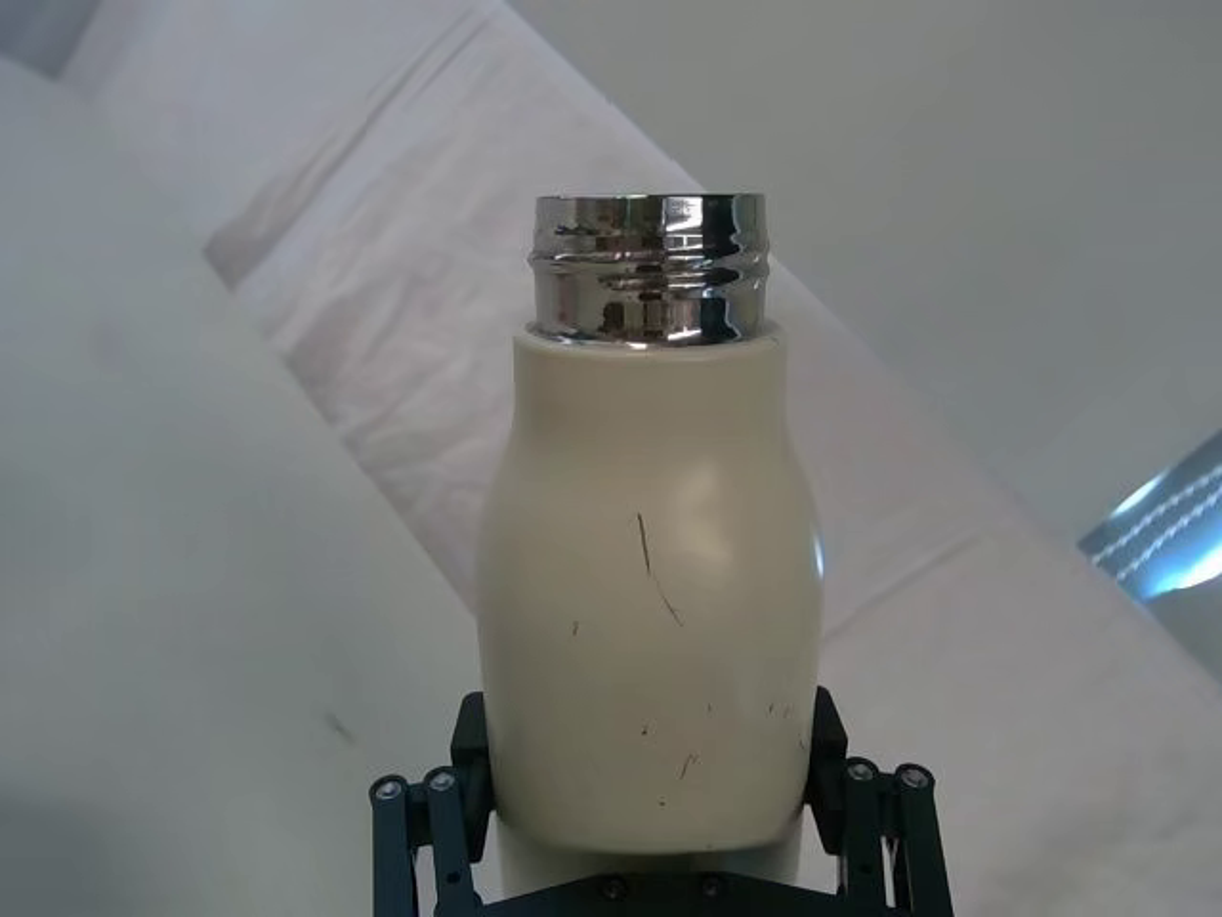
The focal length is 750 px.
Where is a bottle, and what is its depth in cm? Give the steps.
Pixel: (652, 591)
Edge pixels: (649, 195), (649, 854)
Span in pixels = 854 − 195 = 659 px
Real span ≈ 11.5 cm
Depth = focal length × real span / span in pixels = 750 × 11.5 / 659 = 13.1 cm
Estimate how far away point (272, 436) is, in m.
0.486
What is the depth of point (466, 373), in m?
0.587
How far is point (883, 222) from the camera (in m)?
0.727
